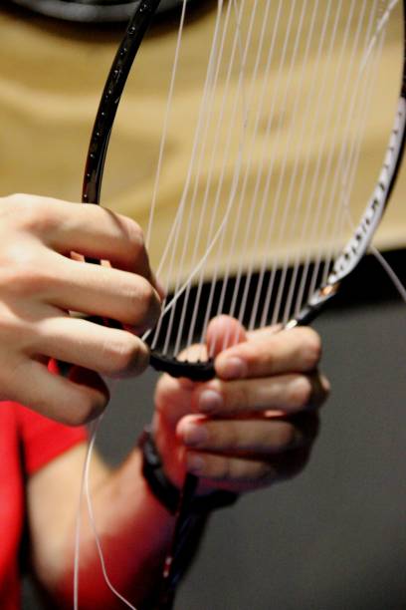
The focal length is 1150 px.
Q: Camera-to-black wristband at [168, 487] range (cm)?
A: 69 centimetres.
